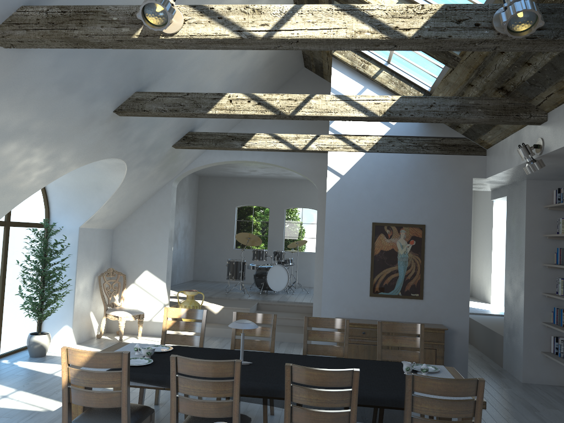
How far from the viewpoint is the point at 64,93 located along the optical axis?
454 centimetres

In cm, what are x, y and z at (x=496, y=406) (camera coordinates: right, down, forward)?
(244, 222, 556)

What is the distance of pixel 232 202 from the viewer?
13.7 m

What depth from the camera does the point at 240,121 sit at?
8561 mm

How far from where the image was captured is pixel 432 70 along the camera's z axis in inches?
250

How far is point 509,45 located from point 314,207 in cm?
1041

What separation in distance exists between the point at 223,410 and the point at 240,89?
17.2 ft

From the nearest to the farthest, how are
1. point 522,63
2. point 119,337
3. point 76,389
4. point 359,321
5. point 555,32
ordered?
point 555,32 → point 76,389 → point 522,63 → point 359,321 → point 119,337

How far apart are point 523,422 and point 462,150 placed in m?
3.56

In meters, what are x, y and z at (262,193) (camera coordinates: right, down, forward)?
(-0.55, -0.52, 13.67)

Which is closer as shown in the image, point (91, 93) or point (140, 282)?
point (91, 93)

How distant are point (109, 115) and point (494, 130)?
460 cm

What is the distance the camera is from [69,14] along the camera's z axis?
3.37 metres

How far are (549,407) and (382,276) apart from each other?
2480 mm

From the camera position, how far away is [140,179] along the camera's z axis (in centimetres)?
760

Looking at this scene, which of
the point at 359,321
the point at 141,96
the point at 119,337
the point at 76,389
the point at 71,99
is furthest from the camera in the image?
the point at 119,337

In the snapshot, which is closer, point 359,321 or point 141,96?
point 141,96

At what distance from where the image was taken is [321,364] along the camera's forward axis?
13.6 ft

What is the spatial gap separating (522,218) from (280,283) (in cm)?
575

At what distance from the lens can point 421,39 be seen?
10.2 ft

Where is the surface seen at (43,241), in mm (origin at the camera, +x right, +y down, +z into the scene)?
(-3317, 418, 6801)

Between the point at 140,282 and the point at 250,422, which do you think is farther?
the point at 140,282

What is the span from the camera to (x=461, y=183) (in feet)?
22.5
